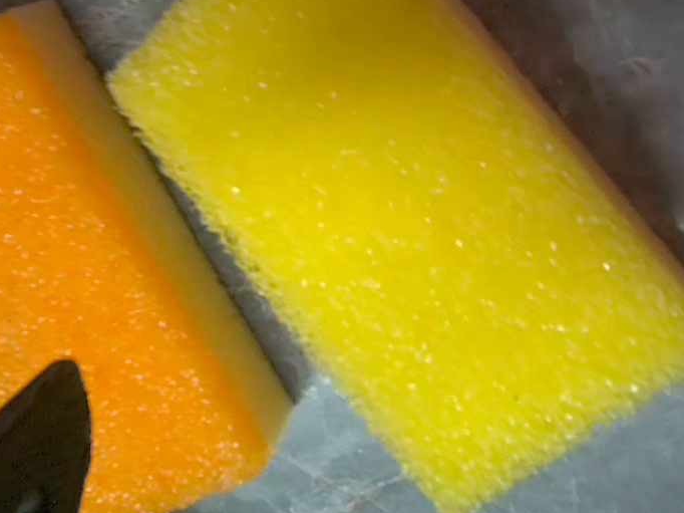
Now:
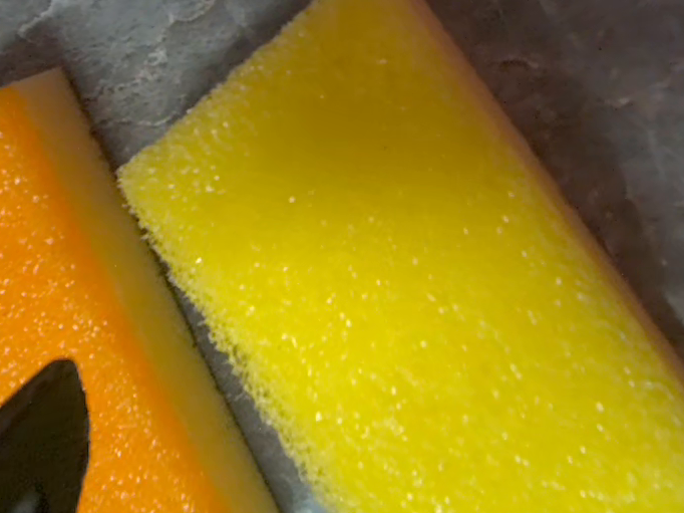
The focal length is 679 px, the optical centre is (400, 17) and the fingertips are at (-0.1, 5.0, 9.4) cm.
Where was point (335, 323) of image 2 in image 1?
[311, 195]
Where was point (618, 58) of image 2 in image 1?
out of view
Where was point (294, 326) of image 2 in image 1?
[275, 202]
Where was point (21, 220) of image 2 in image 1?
[25, 132]
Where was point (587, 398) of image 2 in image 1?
[540, 237]
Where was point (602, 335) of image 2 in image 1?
[549, 178]
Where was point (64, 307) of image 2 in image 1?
[71, 208]
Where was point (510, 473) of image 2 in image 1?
[478, 315]
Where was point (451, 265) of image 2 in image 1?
[409, 129]
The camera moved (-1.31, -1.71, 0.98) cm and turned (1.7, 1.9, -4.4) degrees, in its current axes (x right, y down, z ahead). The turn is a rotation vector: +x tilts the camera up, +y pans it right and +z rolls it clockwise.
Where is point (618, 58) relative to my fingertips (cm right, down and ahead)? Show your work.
Same point in image 1: out of view, so can't triangulate
Depth by eye ≈ 12.7 cm
Right of the camera = (x - centre x) × depth / focal length = (618 - 400) × 12.7 / 679 = 4.1 cm
Down from the camera = (y - centre y) × depth / focal length = (58 - 17) × 12.7 / 679 = 0.8 cm
From the fingertips = (right, down, depth) - fingertips = (4.1, 0.8, 12.7) - (-0.1, 5.0, 9.4) = (4.2, -4.2, 3.3) cm
Between the fingers? no
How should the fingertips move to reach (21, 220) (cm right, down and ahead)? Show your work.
Same point in image 1: (25, 132)
Lens distortion: small
With the camera's turn undone = (25, 132) rotated by (-1.7, -1.9, 4.4) degrees = (-16, 124)
Parallax in y = 124 - 220 = -96 px
Pixels from centre = 124 - 17 = 107 px
Depth = (focal length × move down - pixels from centre × move ahead) / parallax = (679 × (-1.71) - 107 × 0.98) / (-96) = (-1161.09 - 104.86) / (-96) = -1265.95 / (-96) = 13.2 cm
Right of the camera ≈ -7.4 cm
Down from the camera ≈ 3.7 cm
From the fingertips = (right, down, depth) - fingertips = (-7.4, 3.7, 13.2) - (-0.1, 5.0, 9.4) = (-7.3, -1.3, 3.8) cm
Between the fingers? no
